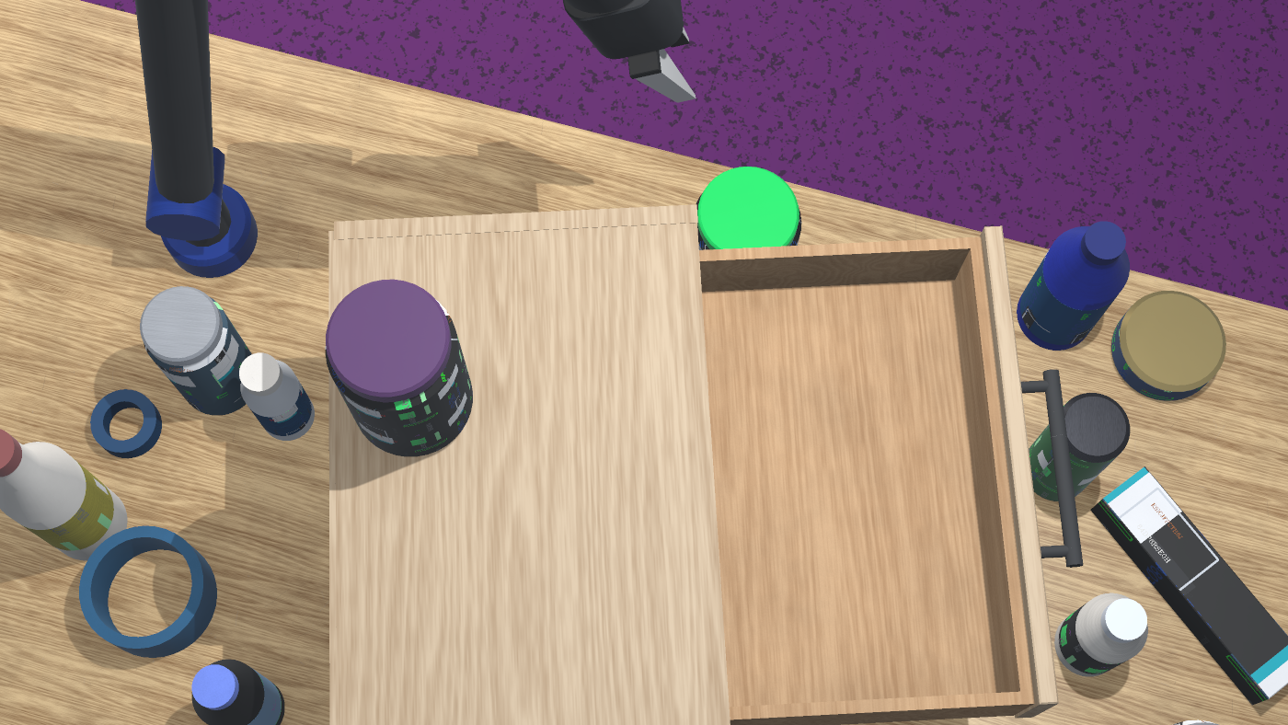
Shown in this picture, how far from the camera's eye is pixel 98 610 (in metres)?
1.393

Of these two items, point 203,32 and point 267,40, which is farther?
point 267,40

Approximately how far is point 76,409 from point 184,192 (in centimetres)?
22.4

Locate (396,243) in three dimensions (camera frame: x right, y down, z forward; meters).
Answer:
(-0.162, -0.078, 1.203)

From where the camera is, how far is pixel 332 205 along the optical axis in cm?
152.9

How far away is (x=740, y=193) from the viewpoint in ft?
4.680

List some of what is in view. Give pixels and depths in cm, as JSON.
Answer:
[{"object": "can", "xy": [1168, 345], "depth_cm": 146.0}, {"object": "box", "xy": [1197, 585], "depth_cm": 139.8}]

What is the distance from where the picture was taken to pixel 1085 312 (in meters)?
1.403

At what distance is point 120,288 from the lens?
150.6 cm

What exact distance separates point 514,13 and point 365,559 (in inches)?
57.41

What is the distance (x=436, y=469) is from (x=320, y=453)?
333mm

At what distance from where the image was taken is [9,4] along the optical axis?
158.2cm

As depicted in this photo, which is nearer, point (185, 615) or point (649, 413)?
point (649, 413)

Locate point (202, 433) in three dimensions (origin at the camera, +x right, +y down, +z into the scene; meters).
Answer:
(-0.353, 0.057, 1.470)

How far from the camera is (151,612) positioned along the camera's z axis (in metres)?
1.427

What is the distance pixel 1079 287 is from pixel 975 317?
180 millimetres

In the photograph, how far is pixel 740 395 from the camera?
1.269 m

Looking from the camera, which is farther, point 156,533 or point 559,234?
point 156,533
